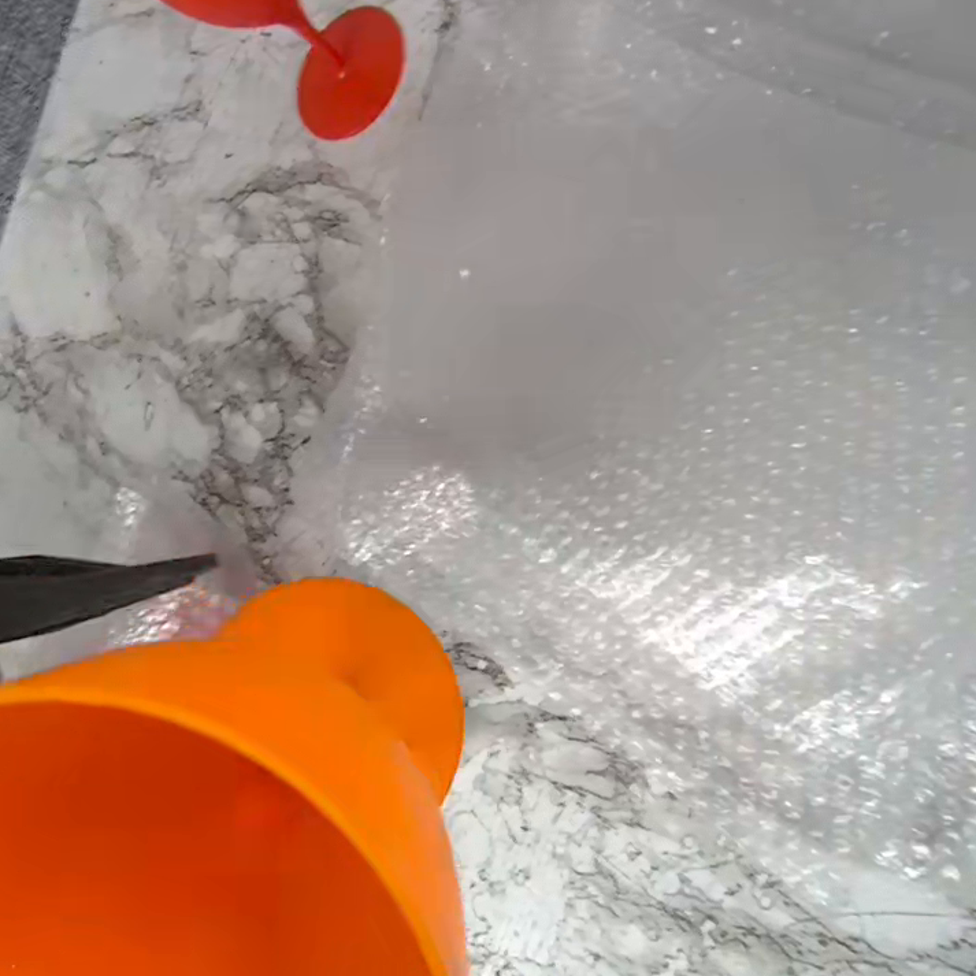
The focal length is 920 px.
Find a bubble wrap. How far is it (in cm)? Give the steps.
Location: (831, 363)
Edge pixels: (705, 803), (957, 86)
Size in pixels = √((957 − 705)² + (803 − 86)²) = 760 px
Actual size ≈ 29.4 cm
Distance from the camera = focal length × actual size / size in pixels = 920 × 29.4 / 760 = 35.6 cm
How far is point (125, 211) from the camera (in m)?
0.619
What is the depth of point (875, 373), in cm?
37.4
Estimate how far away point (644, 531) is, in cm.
41.0
